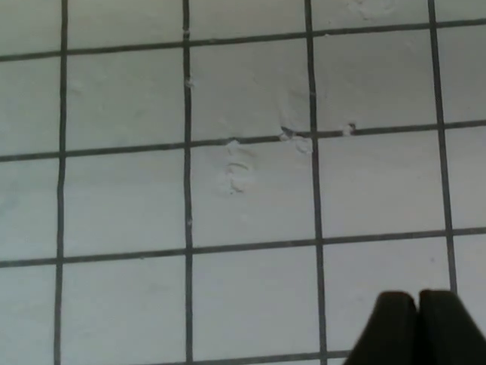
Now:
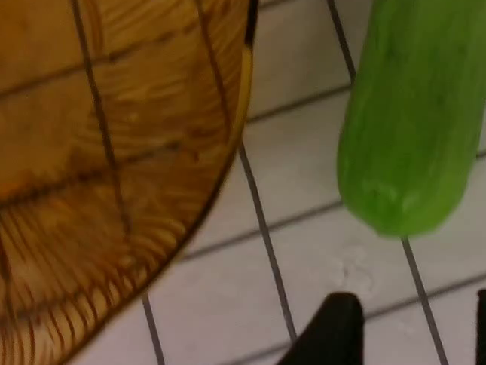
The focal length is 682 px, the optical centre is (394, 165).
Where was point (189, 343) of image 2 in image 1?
[214, 16]
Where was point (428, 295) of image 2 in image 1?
[437, 25]
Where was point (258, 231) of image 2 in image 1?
out of view
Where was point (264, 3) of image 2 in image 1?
out of view
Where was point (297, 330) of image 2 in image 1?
[313, 28]
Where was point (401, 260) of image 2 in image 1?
out of view
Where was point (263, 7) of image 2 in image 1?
out of view
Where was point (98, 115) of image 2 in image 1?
out of view
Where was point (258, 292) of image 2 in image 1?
out of view
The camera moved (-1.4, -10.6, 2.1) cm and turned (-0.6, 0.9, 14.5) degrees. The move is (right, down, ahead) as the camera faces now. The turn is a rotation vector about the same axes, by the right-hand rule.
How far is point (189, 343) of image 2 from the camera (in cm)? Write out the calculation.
Same point in image 1: (214, 16)
Lens distortion: small
Without the rotation = (214, 16) rotated by (0.6, -0.9, -14.5) degrees = (169, 59)
Parallax in y = 59 − 343 = -284 px
Pixels from centre = 59 − 165 = -106 px
Depth = (focal length × move down − pixels from centre × move ahead) ÷ parallax = (682 × (-10.6) − (-106) × 2.1) ÷ (-284) = (-7229.2 − (-222.6)) ÷ (-284) = -7006.6 ÷ (-284) = 24.7 cm
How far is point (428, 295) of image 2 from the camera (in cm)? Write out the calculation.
Same point in image 1: (437, 25)
Lens distortion: small
Without the rotation = (437, 25) rotated by (0.6, -0.9, -14.5) degrees = (389, 13)
Parallax in y = 13 − 295 = -282 px
Pixels from centre = 13 − 165 = -152 px
Depth = (focal length × move down − pixels from centre × move ahead) ÷ parallax = (682 × (-10.6) − (-152) × 2.1) ÷ (-282) = (-7229.2 − (-319.2)) ÷ (-282) = -6910 ÷ (-282) = 24.5 cm
